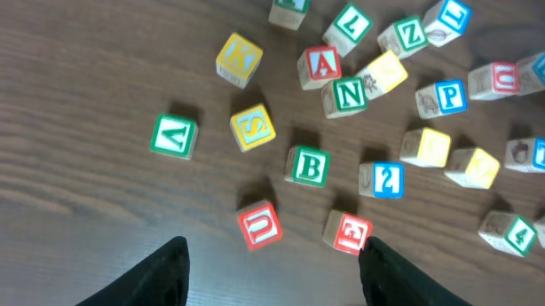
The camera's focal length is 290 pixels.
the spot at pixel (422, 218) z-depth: 294 millimeters
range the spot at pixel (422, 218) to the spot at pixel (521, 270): 132 millimeters
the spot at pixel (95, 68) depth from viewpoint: 249 millimeters
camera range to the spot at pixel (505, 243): 278 millimeters
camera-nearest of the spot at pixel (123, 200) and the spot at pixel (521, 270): the spot at pixel (123, 200)
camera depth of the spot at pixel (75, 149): 243 millimeters
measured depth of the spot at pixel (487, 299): 301 millimeters
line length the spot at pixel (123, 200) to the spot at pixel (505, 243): 360 millimeters
